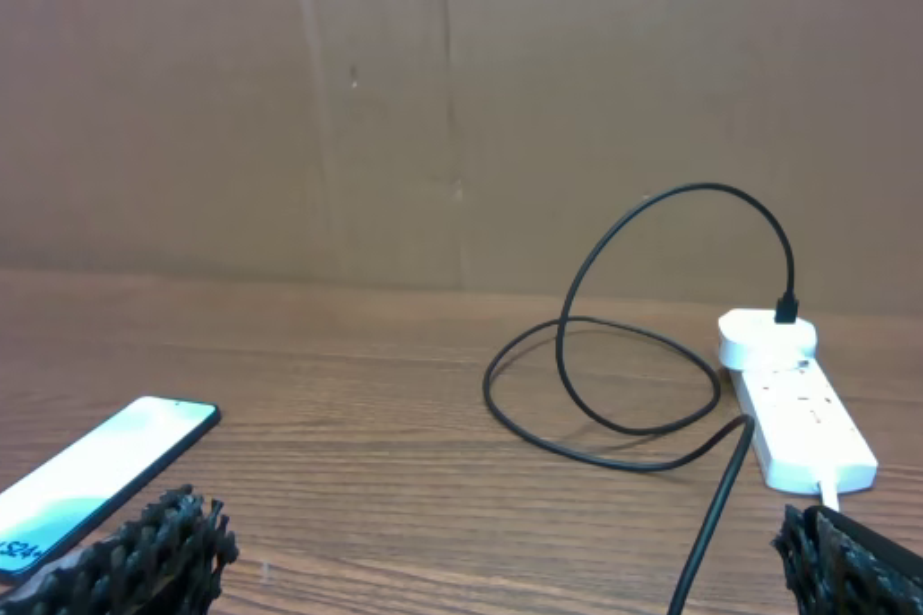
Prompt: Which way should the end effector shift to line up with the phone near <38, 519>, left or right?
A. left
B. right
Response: A

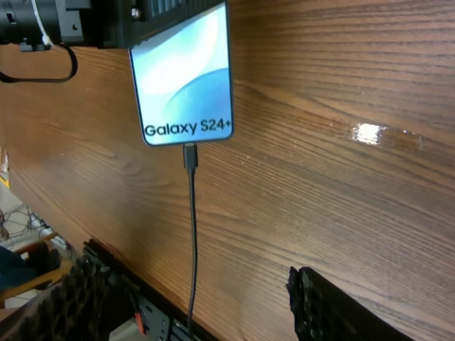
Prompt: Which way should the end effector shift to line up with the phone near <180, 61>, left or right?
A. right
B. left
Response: B

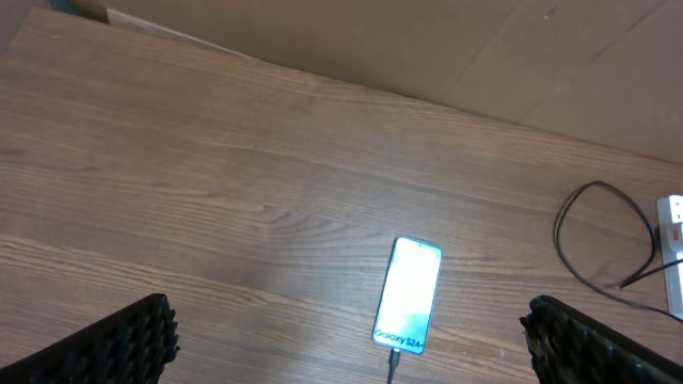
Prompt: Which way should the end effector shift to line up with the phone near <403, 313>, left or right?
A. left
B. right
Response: B

